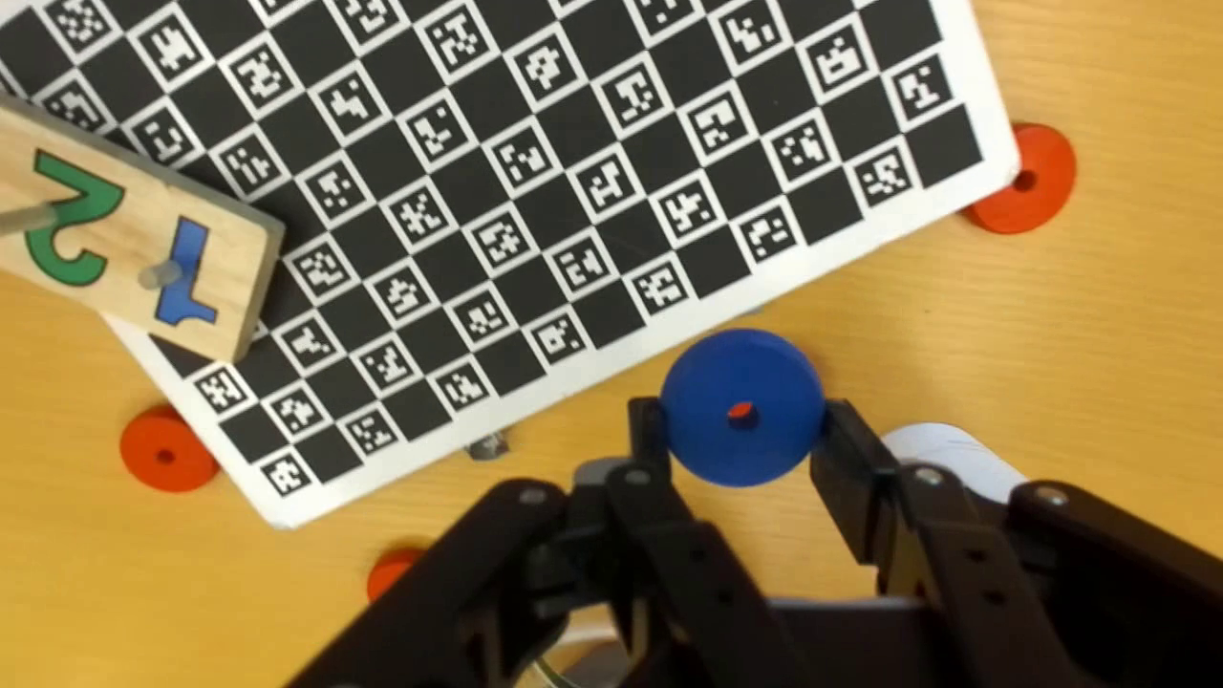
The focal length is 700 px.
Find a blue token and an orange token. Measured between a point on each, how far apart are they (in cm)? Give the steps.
Blue token: at (740, 388), depth: about 16.6 cm
Orange token: at (1029, 202), depth: about 24.0 cm
Difference across the image: about 12.7 cm
Depth difference = 24.0 - 16.6 = 7.4 cm
Total distance = sqrt(difference across the image^2 + depth difference^2) = sqrt(12.7^2 + 7.4^2) = 14.7 cm
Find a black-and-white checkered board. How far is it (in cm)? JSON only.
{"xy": [558, 175], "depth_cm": 22.8}
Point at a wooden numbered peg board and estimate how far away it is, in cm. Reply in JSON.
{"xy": [141, 218], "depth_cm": 22.2}
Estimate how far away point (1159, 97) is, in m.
0.236
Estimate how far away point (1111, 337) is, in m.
0.271
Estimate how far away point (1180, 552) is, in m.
0.104
